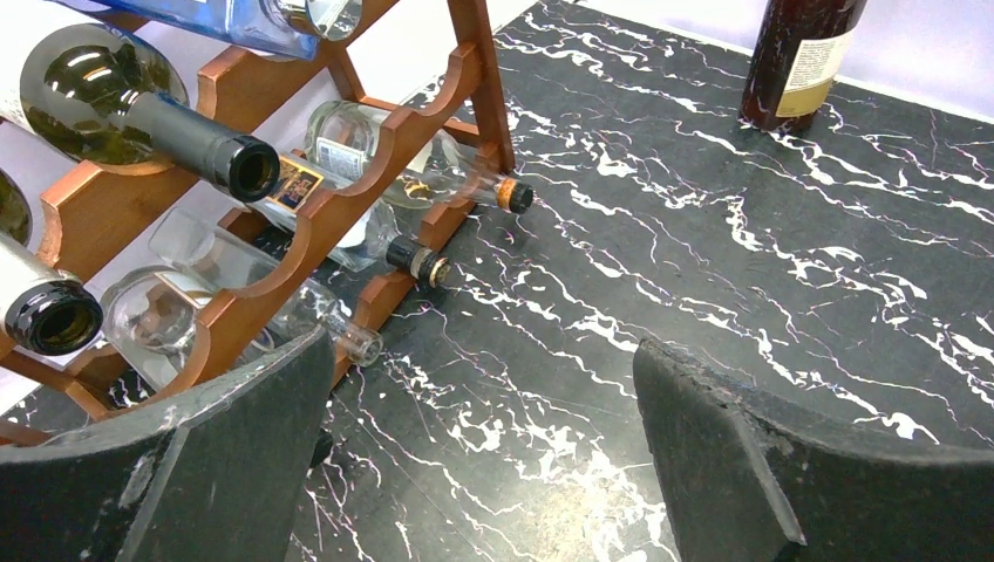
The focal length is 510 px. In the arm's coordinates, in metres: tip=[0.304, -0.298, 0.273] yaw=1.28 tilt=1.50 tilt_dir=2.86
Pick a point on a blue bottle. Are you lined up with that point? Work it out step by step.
Blue bottle: at (274, 26)
Spot straight below the gripper: (542, 520)
Gap right in the picture ≈ -0.099 m
Gap up in the picture ≈ 0.174 m
Picture right, in the arm's axes = (cos(yaw), sin(yaw)) = (cos(1.28), sin(1.28)) = (0.287, 0.958)
Picture up, in the arm's axes = (-sin(yaw), cos(yaw)) = (-0.958, 0.287)
Move = gap right · picture right + gap up · picture up = -0.099 · (0.287, 0.958) + 0.174 · (-0.958, 0.287) = (-0.195, -0.045) m
New position = tip + move = (0.304, -0.298) + (-0.195, -0.045) = (0.109, -0.343) m
Length of the move = √((-0.195)² + (-0.045)²) = 0.200 m
Lined up (within 0.02 m)? 0.200 ≥ 0.02, so no
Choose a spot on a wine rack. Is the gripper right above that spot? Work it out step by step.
Wine rack: at (84, 240)
Spot straight below the gripper: (542, 520)
Gap right in the picture ≈ -0.191 m
Gap up in the picture ≈ 0.081 m
Picture right, in the arm's axes = (cos(yaw), sin(yaw)) = (cos(1.28), sin(1.28)) = (0.287, 0.958)
Picture up, in the arm's axes = (-sin(yaw), cos(yaw)) = (-0.958, 0.287)
Move = gap right · picture right + gap up · picture up = -0.191 · (0.287, 0.958) + 0.081 · (-0.958, 0.287) = (-0.132, -0.160) m
New position = tip + move = (0.304, -0.298) + (-0.132, -0.160) = (0.172, -0.458) m
Length of the move = √((-0.132)² + (-0.160)²) = 0.207 m
Lined up (within 0.02 m)? 0.207 ≥ 0.02, so no
